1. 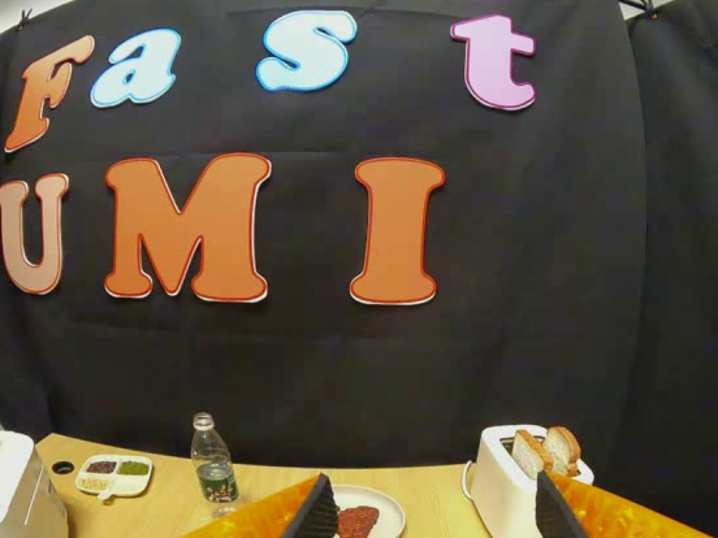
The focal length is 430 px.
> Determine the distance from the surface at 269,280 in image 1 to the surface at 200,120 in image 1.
Approx. 38.1 cm.
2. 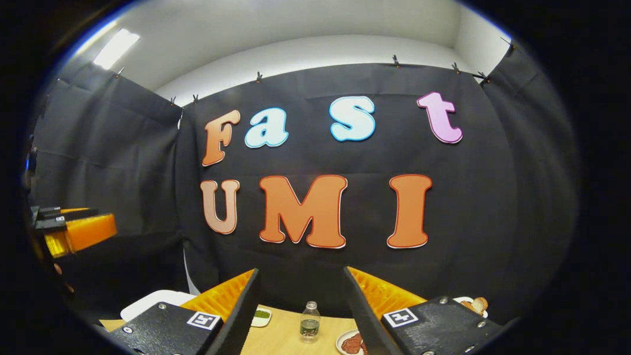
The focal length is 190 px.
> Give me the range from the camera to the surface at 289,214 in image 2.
Approx. 70.0 cm.
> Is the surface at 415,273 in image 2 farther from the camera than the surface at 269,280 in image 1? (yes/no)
No.
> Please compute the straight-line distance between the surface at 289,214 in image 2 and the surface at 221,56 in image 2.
Approx. 232.8 cm.
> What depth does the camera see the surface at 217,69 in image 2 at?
Approx. 148.4 cm.
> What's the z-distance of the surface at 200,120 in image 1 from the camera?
Approx. 73.0 cm.
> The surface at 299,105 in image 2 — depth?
Approx. 79.6 cm.
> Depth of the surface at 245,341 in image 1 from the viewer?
Approx. 75.8 cm.
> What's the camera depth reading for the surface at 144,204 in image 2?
Approx. 68.7 cm.
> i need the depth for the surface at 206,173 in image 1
Approx. 73.4 cm.
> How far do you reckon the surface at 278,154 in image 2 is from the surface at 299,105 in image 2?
Approx. 27.8 cm.
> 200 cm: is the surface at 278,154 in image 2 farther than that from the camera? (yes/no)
No.
